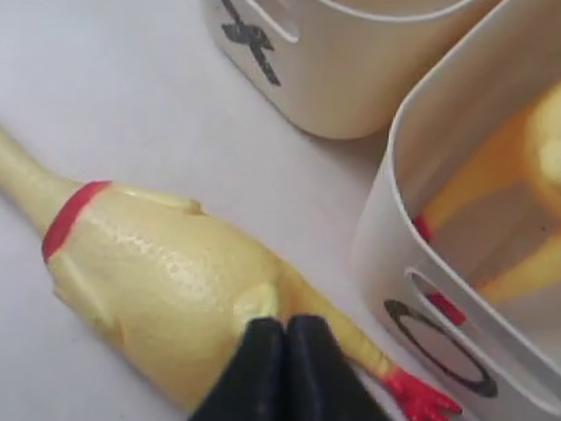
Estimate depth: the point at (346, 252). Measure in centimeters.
I'd say 40.1 cm.

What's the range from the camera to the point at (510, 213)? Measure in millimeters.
It's about 408 mm away.

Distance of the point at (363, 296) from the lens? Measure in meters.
The camera is 0.380 m from the point at (363, 296).

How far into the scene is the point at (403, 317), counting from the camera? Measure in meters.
0.340 m, roughly.

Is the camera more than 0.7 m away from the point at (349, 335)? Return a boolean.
False

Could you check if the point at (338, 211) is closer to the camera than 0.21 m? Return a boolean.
False

